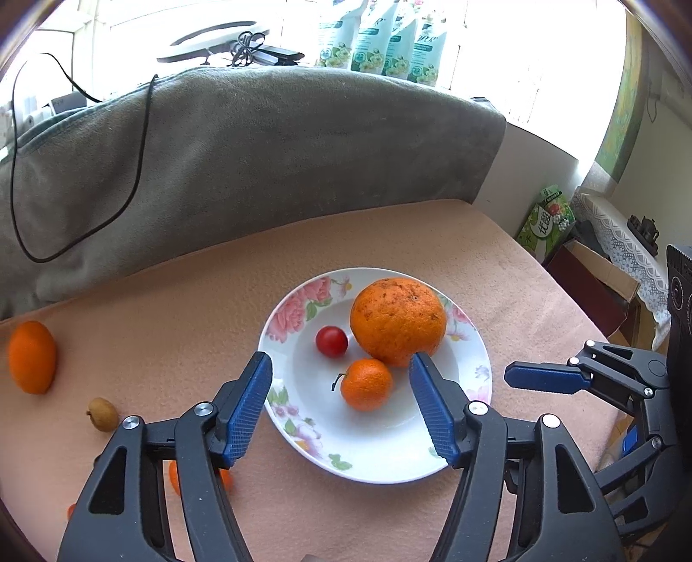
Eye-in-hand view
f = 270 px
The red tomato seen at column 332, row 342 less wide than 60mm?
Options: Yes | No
Yes
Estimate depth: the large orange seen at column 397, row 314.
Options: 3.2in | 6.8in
6.8in
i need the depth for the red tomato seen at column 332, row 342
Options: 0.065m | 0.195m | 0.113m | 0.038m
0.195m
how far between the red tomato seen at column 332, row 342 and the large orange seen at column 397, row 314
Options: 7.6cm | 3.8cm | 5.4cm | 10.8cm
5.4cm
